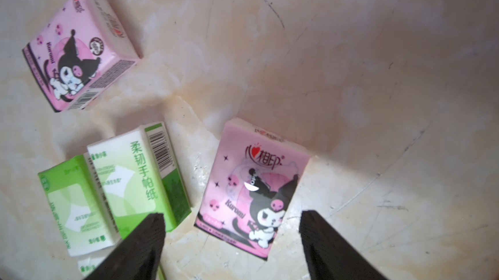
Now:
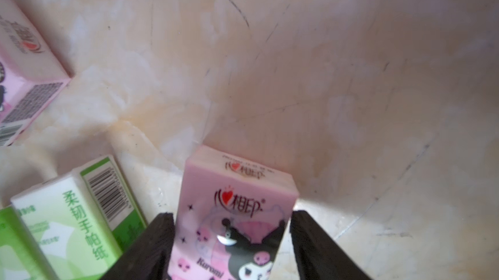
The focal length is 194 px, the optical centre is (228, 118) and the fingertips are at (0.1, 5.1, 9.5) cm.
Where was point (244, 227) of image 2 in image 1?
[265, 177]
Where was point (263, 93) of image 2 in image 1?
[290, 80]
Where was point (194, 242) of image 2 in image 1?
[225, 186]
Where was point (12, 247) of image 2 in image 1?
[81, 186]
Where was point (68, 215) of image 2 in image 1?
[132, 160]
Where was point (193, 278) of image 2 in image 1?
[220, 217]
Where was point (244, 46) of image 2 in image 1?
[279, 43]
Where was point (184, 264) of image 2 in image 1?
[214, 204]
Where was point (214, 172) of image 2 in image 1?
[247, 132]
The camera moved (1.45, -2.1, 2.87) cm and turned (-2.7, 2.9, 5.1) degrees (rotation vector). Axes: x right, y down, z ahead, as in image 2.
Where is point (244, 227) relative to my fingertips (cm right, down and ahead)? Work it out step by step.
In image 1: (265, 177)
Lens distortion: small
Corrected for the turn = (265, 177) rotated by (2.7, -2.9, -5.1) degrees = (259, 164)
Parallax in y = 164 - 227 = -63 px
Pixels from centre = 164 - 118 = 46 px
Depth = (focal length · move down - pixels from centre · move ahead) / parallax = (194 · (-2.1) - 46 · 2.87) / (-63) = (-407.4 - 132.02) / (-63) = -539.42 / (-63) = 8.6 cm
Right of the camera ≈ 0.7 cm
Down from the camera ≈ 4.5 cm
Offset = (right, down, depth) - fingertips = (0.7, 4.5, 8.6) - (0.1, 5.1, 9.5) = (0.6, -0.6, -0.9) cm
Between the fingers? yes
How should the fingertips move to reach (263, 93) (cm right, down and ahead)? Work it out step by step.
In image 1: (290, 80)
Lens distortion: small
Corrected for the turn = (290, 80) rotated by (2.7, -2.9, -5.1) degrees = (276, 66)
Parallax in y = 66 - 93 = -27 px
Pixels from centre = 66 - 118 = -52 px
Depth = (focal length · move down - pixels from centre · move ahead) / parallax = (194 · (-2.1) - (-52) · 2.87) / (-27) = (-407.4 - (-149.24)) / (-27) = -258.16 / (-27) = 9.6 cm
Right of the camera = (x - centre x) · depth / focal length = (263 - 228) · 9.6 / 194 = 1.7 cm
Down from the camera = (y - centre y) · depth / focal length = (93 - 118) · 9.6 / 194 = -1.2 cm
Offset = (right, down, depth) - fingertips = (1.7, -1.2, 9.6) - (0.1, 5.1, 9.5) = (1.6, -6.3, 0.1) cm
Between the fingers? no
